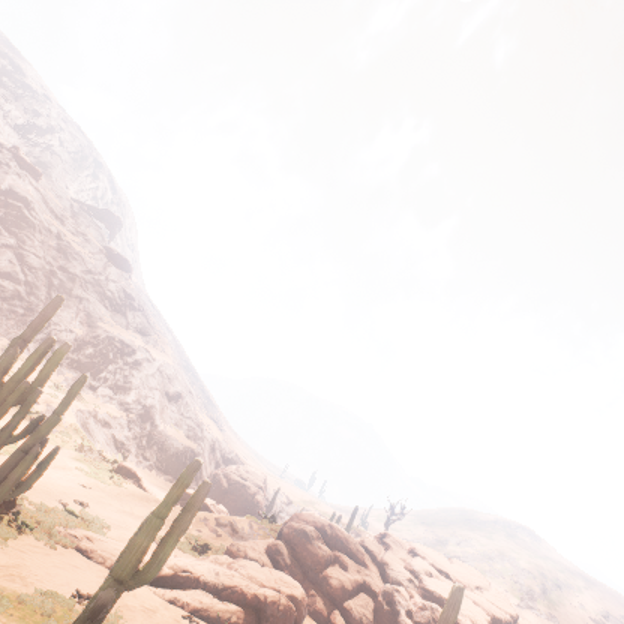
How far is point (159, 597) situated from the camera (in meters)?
13.1

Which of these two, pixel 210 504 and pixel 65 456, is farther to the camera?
pixel 210 504

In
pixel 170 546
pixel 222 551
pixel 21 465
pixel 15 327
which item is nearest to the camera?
pixel 170 546

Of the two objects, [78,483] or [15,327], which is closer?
[78,483]

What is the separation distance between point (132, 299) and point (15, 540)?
50704 millimetres

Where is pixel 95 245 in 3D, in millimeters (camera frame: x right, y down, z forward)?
(-26501, -8222, 62077)

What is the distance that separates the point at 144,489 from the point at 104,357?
22513mm

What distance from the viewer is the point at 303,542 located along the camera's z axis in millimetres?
20148

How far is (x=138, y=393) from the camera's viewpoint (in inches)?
1804

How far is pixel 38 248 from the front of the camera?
163ft

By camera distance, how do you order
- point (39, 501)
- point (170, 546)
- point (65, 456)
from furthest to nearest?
point (65, 456) > point (39, 501) > point (170, 546)

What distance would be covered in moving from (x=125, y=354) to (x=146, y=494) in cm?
2485

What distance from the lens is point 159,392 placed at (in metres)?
49.0

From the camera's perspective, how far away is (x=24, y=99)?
7491 cm

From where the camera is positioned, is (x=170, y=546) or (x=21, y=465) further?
(x=21, y=465)

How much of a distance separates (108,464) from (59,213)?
141ft

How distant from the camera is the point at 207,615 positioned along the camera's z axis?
13.1 m

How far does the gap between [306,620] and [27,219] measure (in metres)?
48.9

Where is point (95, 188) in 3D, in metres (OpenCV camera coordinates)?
(-35.01, -20.21, 82.02)

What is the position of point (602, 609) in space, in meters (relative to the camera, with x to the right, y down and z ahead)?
(38.59, 39.47, 60.40)

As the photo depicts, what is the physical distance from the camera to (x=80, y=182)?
78769 mm

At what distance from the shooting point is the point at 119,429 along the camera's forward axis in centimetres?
4082

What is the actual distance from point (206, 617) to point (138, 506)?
34.8 feet
